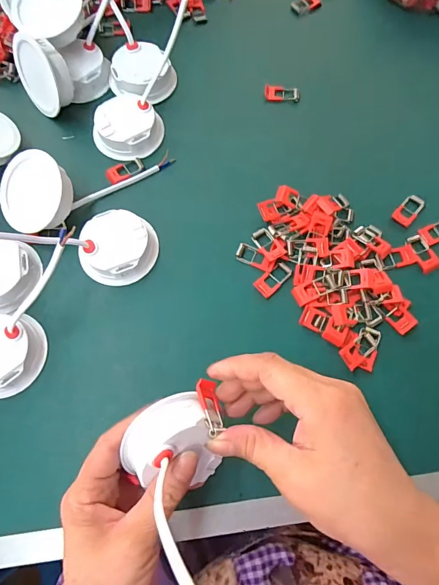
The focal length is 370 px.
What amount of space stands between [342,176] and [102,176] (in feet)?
0.811

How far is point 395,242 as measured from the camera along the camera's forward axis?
13.90 inches

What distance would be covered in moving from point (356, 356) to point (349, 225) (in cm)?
12.8

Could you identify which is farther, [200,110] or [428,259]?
[200,110]

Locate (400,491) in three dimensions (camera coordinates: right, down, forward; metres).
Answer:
(0.091, 0.100, 0.185)

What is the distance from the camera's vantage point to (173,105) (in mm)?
407

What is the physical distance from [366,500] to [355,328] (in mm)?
169

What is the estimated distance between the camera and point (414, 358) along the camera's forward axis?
0.320 m

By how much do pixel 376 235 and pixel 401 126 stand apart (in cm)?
15.1

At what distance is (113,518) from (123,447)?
1.51 inches

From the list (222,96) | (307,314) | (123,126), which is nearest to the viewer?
(307,314)

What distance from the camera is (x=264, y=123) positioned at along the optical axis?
0.402 m

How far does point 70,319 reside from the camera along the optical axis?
0.329 meters

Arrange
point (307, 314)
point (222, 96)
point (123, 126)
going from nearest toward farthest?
point (307, 314) → point (123, 126) → point (222, 96)

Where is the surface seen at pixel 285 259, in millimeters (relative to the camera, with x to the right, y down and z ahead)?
(61, -31, 344)

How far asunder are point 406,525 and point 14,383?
0.939 ft

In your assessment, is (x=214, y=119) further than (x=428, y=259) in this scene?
Yes

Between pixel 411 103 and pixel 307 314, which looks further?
pixel 411 103

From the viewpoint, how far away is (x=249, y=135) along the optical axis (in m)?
0.395

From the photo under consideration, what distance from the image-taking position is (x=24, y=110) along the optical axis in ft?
1.318

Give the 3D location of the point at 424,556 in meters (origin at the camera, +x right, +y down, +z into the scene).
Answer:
(0.097, 0.125, 0.175)

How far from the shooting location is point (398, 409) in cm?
30.5

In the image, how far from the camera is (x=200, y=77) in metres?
0.422
